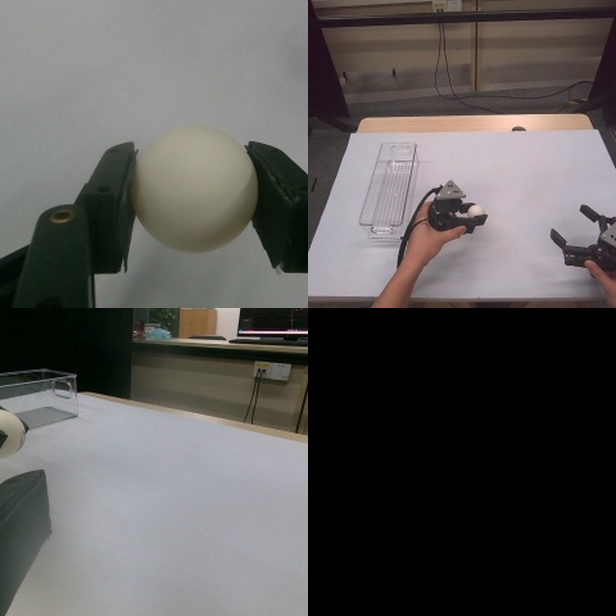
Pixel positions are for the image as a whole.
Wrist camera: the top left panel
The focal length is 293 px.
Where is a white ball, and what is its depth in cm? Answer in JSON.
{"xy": [194, 187], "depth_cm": 7.0}
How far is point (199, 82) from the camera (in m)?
0.24
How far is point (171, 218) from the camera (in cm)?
7.1
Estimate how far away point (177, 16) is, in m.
0.29
